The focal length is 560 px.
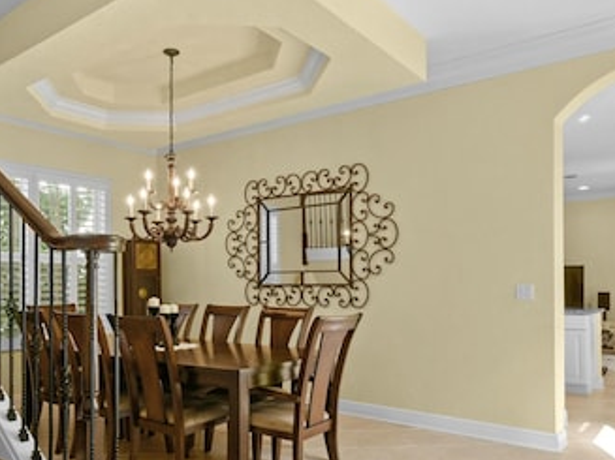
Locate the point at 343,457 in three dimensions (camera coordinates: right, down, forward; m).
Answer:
(0.23, 1.54, 3.68)

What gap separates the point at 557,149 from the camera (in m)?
4.29

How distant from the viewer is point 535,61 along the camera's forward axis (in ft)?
14.2

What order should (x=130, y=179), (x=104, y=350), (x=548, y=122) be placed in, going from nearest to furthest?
(x=104, y=350) < (x=548, y=122) < (x=130, y=179)

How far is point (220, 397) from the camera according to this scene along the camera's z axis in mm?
3526

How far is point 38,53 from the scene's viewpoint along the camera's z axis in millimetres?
3634

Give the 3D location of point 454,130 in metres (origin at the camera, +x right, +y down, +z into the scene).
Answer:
(1.10, -0.74, 4.62)

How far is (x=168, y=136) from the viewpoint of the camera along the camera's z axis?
5.98 meters

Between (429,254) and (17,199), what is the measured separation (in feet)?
10.8

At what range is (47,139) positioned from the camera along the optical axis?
213 inches

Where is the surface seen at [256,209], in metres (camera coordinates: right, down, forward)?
(-0.53, -0.19, 5.62)

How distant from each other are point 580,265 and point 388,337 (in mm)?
7845

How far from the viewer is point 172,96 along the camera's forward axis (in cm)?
509

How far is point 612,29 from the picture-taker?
409 centimetres

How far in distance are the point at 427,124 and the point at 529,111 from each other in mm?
737

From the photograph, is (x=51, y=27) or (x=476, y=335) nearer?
(x=51, y=27)

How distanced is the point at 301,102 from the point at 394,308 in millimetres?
1945

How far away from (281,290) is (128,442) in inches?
89.3

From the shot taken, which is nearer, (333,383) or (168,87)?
(333,383)

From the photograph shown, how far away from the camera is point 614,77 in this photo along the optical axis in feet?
13.8

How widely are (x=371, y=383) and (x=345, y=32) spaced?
9.20ft

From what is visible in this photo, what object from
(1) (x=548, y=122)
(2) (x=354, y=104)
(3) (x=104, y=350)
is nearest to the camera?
(3) (x=104, y=350)

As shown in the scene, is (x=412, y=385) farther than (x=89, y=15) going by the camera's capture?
Yes
